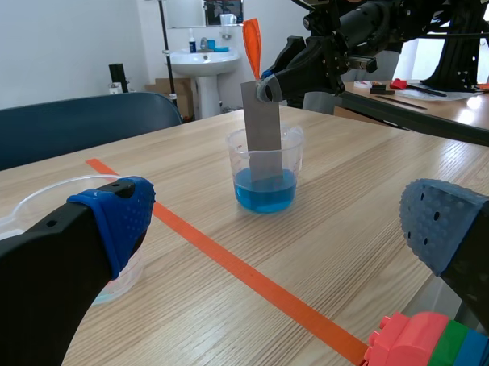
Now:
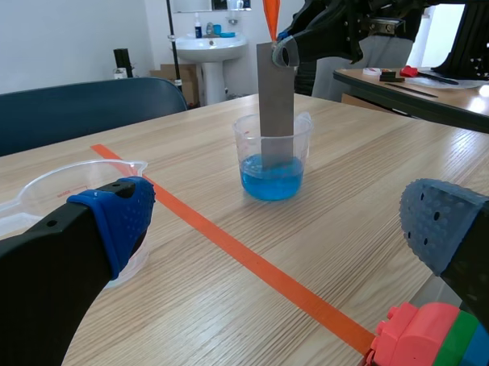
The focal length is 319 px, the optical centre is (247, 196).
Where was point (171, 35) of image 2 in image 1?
[166, 50]
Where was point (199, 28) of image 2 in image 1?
[193, 43]
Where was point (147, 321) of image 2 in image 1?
[141, 335]
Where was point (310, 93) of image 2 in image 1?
[302, 106]
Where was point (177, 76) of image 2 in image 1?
[172, 90]
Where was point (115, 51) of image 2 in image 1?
[110, 66]
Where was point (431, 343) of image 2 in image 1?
[422, 353]
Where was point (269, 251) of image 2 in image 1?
[263, 263]
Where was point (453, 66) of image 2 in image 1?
[441, 79]
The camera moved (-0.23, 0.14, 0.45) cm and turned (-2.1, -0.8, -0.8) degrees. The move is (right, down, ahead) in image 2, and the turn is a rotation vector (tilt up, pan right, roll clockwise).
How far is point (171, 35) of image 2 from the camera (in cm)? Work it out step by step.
In image 1: (166, 50)
Lens distortion: small
Without the rotation = (166, 50) rotated by (2.1, 0.8, 0.8) degrees = (171, 35)
Shift in x = 171 − 171 = 0 px, too small to triangulate
Depth by eye ≈ 184.2 cm
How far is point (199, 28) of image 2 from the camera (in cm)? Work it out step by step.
In image 1: (193, 43)
Lens distortion: small
Without the rotation = (193, 43) rotated by (2.1, 0.8, 0.8) degrees = (199, 28)
Shift in x = 199 − 199 = 0 px, too small to triangulate
Depth by eye ≈ 240.0 cm
